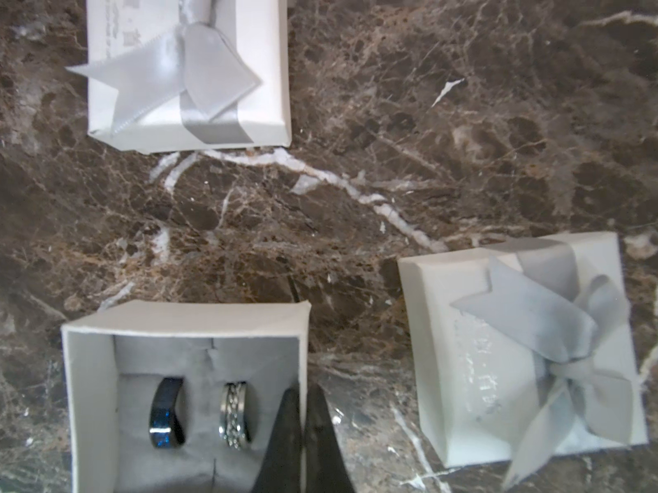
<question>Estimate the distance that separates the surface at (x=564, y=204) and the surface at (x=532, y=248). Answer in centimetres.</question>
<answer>About 4.3 cm.</answer>
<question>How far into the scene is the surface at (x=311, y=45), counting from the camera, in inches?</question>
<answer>Roughly 5.2 in.</answer>
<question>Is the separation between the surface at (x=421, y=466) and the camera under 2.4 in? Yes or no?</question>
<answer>no</answer>
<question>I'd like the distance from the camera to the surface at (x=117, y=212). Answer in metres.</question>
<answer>Approximately 0.126 m.</answer>
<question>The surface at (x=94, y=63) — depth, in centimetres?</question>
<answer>Maybe 9.0 cm.</answer>
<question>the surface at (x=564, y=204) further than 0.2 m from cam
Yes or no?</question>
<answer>no</answer>
